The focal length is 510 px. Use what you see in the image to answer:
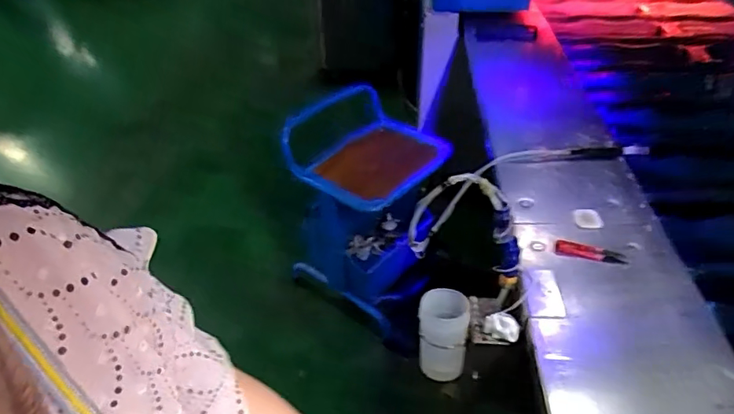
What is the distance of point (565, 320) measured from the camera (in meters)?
0.68

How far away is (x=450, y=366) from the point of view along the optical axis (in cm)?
77.4

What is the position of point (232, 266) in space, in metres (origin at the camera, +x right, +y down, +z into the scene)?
(-0.460, 0.203, 1.754)

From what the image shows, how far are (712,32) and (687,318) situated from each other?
3.835ft

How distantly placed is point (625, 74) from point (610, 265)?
79.1 centimetres

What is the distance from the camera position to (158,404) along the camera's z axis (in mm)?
258

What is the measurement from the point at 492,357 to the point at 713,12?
1.51m

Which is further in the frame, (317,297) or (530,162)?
(317,297)

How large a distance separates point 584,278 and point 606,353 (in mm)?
127

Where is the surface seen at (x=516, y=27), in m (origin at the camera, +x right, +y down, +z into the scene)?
(0.416, -0.496, 1.425)

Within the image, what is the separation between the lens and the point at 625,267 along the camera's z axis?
753 mm

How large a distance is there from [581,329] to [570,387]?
9.6 cm

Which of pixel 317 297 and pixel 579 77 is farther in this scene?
pixel 317 297

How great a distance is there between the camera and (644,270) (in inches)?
29.32

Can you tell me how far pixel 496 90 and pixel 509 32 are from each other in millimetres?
165

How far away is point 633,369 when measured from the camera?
0.63 metres

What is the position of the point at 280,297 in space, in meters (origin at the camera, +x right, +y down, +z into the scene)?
(-0.280, 0.295, 1.669)

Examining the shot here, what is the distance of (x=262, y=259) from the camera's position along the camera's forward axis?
1.73m

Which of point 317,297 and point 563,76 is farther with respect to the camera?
point 317,297

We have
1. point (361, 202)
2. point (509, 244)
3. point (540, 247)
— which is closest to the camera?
point (509, 244)

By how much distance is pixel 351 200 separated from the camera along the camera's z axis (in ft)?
4.10

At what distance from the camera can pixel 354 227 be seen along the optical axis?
64.23 inches

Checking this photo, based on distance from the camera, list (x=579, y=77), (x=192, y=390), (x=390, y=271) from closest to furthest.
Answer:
(x=192, y=390) → (x=579, y=77) → (x=390, y=271)
